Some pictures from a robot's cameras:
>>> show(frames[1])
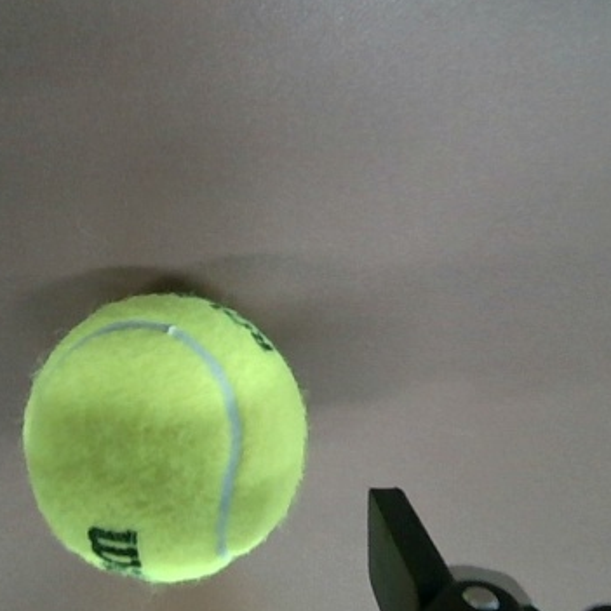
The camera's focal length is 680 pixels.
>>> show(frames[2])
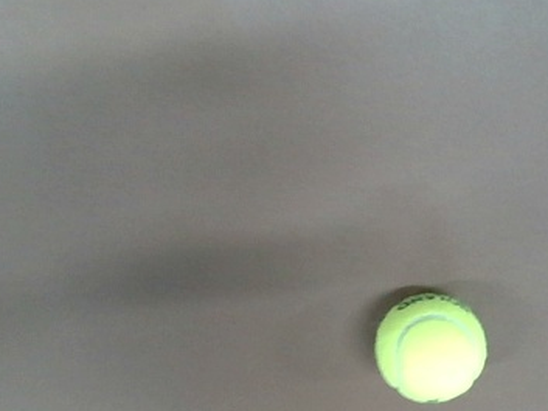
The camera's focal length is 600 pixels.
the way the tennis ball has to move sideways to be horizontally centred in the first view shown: right.
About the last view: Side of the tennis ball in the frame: right.
